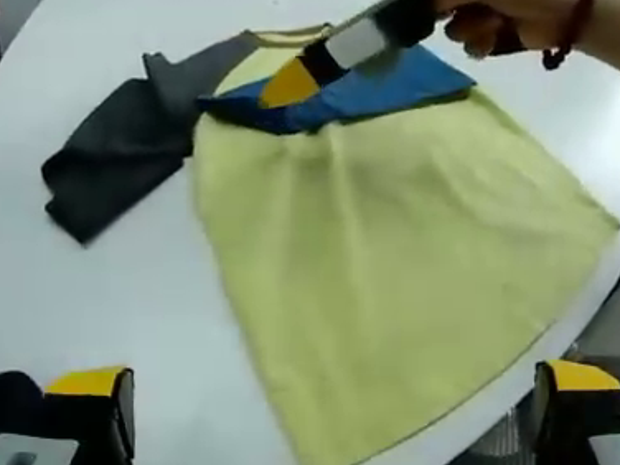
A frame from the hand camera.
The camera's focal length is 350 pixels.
distance from the surface at (x=497, y=388) to the surface at (x=378, y=32) in m? Reply in plain English. -> Somewhere around 0.222 meters.
Next: the surface at (x=272, y=416) or the surface at (x=93, y=121), which is closer to the camera? Reply in plain English. -> The surface at (x=272, y=416) is in front.
what is distance of the surface at (x=614, y=183) to the camera
Measure in m. Reply in plain English. -> I'd estimate 0.316 meters.
Please report the distance between the lens and the surface at (x=378, y=32). Measure in m. Reply in plain English. -> The camera is 0.172 meters from the surface at (x=378, y=32).
Please tell me the depth of the surface at (x=497, y=388) as seen from the camera. Measure in m. Reply in plain English. -> The depth is 0.176 meters.
Depth reading at the surface at (x=416, y=71) in m? Reply in plain English. -> It's roughly 0.366 meters from the lens.
How far from the camera would you say the surface at (x=314, y=319) is in m? Reply in plain English. -> The camera is 0.194 meters from the surface at (x=314, y=319).
